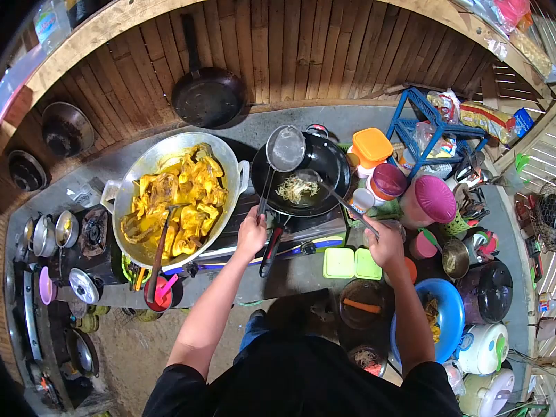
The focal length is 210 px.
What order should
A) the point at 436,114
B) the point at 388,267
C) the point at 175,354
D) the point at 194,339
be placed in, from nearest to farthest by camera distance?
the point at 175,354 → the point at 194,339 → the point at 388,267 → the point at 436,114

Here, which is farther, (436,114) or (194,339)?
(436,114)

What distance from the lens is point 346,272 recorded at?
2.254 ft

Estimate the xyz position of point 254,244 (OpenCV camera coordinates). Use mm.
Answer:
(-51, 77, 452)

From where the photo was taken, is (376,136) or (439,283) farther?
(376,136)

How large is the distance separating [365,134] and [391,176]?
0.676ft

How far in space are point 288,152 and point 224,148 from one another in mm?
208

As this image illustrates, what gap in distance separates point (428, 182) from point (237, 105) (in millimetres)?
768

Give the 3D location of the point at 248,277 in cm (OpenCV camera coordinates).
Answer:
(-11.8, 26.7, 79.3)

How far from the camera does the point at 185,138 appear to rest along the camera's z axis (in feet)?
2.315

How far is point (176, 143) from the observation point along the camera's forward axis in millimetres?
707

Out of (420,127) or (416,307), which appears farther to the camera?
(420,127)

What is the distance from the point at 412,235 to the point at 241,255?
702 millimetres

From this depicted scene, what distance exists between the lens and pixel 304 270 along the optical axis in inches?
30.51

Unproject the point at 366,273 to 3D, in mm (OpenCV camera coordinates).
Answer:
(314, 233, 694)

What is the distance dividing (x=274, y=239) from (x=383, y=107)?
706 millimetres

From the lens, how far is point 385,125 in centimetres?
84.2

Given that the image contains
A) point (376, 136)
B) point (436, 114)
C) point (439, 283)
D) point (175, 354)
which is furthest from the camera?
point (376, 136)

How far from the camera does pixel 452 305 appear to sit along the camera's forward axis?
58.4cm

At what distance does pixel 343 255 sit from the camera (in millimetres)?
728

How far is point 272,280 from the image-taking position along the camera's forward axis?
769 mm

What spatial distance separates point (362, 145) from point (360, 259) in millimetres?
446

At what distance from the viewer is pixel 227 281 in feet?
1.286
